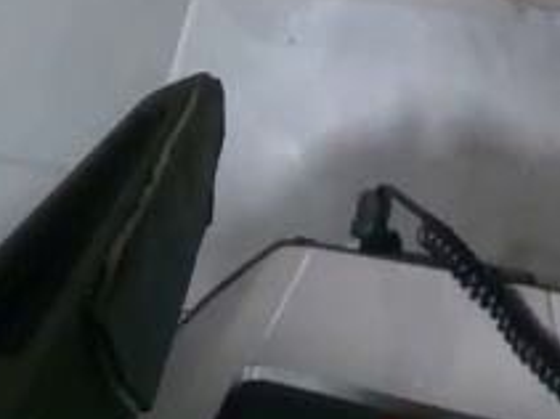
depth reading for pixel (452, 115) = 84.7 centimetres
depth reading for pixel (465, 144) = 83.7 centimetres
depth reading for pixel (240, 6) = 97.5 centimetres
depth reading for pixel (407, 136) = 86.8 centimetres
